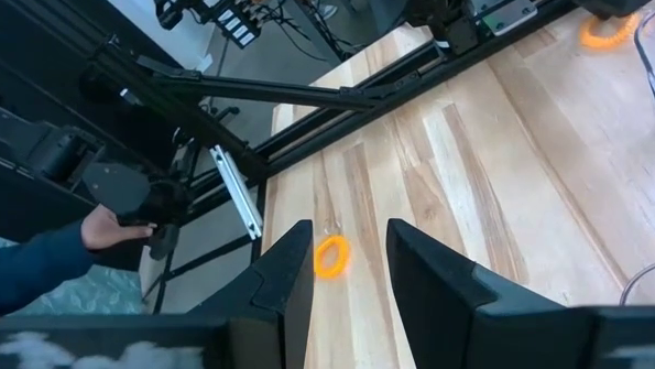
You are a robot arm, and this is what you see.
(1) What is the distance between the camera and the spot at x=252, y=228 (inches)? A rough figure will do.
Solution: 21 inches.
(2) quick q: the spot at x=297, y=144 under 51 inches from the cam? (Y/N)
Solution: Y.
(3) How far from the camera would you say the spot at x=483, y=216 is (inches)? A rough figure will do.
Solution: 14 inches.
(4) Which has the lower depth value, the spot at x=193, y=254 or the spot at x=301, y=236?
Solution: The spot at x=301, y=236.
(5) distance from camera to the spot at x=430, y=50 (inches)? A rough figure will do.
Solution: 19 inches.
(6) What distance separates the spot at x=430, y=50 from the spot at x=297, y=144 (inches)? A rough figure will do.
Solution: 10 inches.
(7) The spot at x=479, y=55: more than 40 inches from the lens or not? (Y/N)
Solution: N.
(8) How far is it from the spot at x=483, y=216 over to the spot at x=252, y=228 (inches)? A rough figure will do.
Solution: 13 inches.
